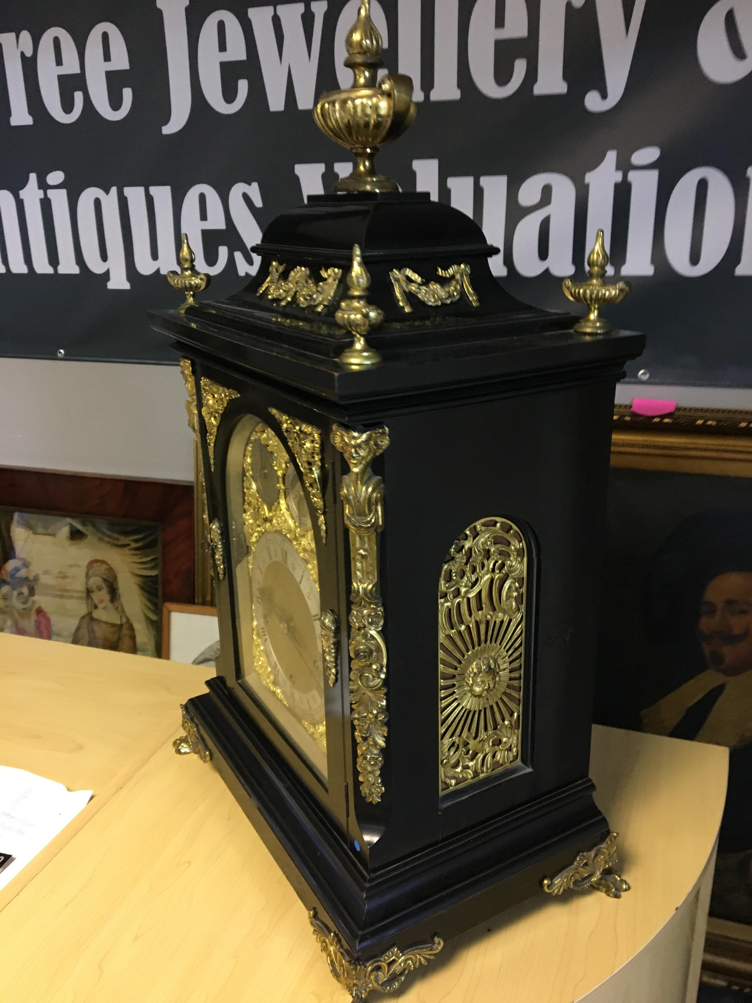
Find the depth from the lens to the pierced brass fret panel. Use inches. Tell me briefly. It's roughly 28.1 inches from the lens.
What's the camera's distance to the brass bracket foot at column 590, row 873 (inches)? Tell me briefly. It's about 30.8 inches away.
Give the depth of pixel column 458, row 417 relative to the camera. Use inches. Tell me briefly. About 25.1 inches.
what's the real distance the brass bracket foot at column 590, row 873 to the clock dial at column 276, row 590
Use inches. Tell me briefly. roughly 12.5 inches
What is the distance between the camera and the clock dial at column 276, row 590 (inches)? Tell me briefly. Close to 31.3 inches.
